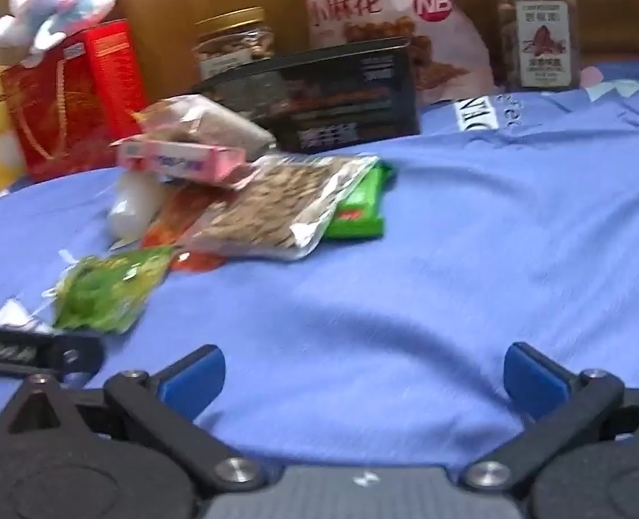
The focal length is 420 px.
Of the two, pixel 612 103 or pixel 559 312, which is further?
pixel 612 103

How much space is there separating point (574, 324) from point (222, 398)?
0.128 m

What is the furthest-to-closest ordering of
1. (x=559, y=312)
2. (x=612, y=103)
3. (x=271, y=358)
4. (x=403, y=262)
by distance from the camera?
(x=612, y=103) → (x=403, y=262) → (x=271, y=358) → (x=559, y=312)

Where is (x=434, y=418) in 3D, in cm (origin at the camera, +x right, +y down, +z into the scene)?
(3.2, 4.6, 11.4)

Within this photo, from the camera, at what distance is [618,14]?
0.388m

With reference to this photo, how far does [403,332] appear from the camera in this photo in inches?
5.84

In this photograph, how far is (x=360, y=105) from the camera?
32.3 centimetres

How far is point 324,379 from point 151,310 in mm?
119

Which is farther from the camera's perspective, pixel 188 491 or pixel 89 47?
pixel 89 47

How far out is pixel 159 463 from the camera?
5.6 centimetres

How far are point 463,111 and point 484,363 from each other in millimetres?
330

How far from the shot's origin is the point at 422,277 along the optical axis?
179 mm

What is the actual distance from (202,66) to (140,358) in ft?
1.311

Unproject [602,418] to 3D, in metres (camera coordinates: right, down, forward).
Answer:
(0.054, 0.032, 0.065)

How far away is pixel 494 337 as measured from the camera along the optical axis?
0.134 metres

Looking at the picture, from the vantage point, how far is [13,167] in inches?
21.26

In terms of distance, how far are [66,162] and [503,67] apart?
580mm

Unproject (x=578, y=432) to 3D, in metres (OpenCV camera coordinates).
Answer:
(0.044, 0.031, 0.060)

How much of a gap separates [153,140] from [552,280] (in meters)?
0.264

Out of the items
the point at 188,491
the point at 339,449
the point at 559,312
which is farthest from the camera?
the point at 559,312

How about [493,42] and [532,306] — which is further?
[493,42]

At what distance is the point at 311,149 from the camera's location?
13.73 inches

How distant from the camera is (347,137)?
1.111 ft
